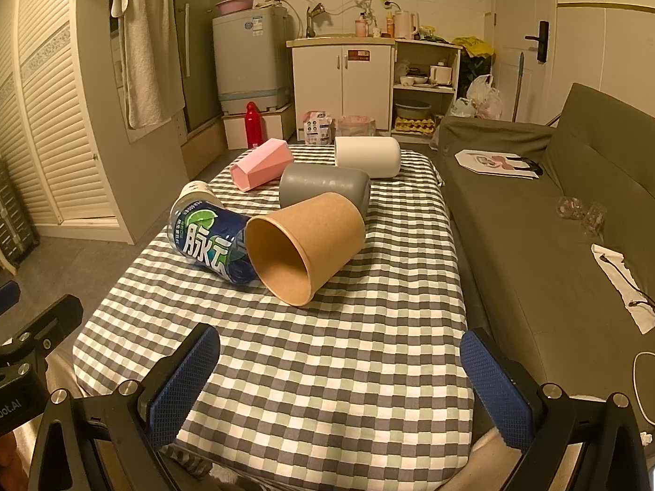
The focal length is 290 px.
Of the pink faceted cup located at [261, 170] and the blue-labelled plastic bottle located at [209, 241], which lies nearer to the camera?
The blue-labelled plastic bottle, it seems.
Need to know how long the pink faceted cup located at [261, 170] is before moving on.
Looks like 10.6 centimeters.
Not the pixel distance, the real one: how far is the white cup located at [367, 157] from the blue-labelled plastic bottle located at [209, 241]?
Looks like 26.7 centimeters.
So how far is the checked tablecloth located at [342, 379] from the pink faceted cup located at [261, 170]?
Looks like 33.4 centimeters.
